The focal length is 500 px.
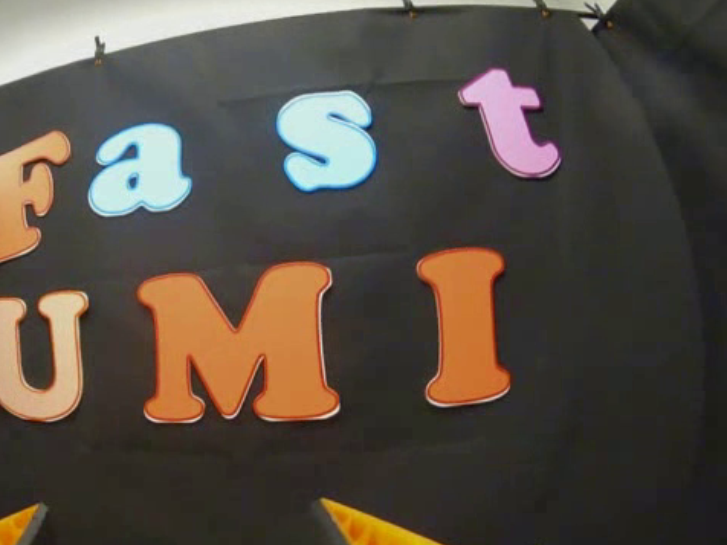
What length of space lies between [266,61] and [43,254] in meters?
0.696

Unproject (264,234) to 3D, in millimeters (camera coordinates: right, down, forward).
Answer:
(-178, -81, 904)

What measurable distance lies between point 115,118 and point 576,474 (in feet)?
4.187

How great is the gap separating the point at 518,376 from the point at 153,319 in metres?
0.675

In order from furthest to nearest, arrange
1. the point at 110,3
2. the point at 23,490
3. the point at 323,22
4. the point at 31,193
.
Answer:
the point at 110,3, the point at 323,22, the point at 31,193, the point at 23,490

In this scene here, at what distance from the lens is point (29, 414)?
78.5cm

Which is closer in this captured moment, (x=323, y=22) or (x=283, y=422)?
(x=283, y=422)

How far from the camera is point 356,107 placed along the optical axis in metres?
0.989

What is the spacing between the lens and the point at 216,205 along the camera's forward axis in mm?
917

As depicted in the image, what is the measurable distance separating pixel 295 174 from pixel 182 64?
0.444 m

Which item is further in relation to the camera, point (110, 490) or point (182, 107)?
point (182, 107)

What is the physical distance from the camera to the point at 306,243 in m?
0.902

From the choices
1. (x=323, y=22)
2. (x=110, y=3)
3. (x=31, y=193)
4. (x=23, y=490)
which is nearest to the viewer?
(x=23, y=490)

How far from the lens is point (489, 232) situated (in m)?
0.924

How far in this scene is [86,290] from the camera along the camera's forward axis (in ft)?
2.824

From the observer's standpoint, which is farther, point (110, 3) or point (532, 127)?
point (110, 3)

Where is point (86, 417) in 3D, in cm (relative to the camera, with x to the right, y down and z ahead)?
(-50.2, 31.6, 79.2)

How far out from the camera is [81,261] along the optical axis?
0.878 metres

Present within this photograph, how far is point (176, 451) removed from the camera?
2.580ft

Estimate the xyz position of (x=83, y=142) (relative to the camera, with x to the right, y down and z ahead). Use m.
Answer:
(-0.603, -0.352, 0.963)

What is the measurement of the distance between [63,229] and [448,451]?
0.903 meters

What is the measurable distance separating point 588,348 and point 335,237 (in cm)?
53.8

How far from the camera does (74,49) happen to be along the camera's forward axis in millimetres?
1236
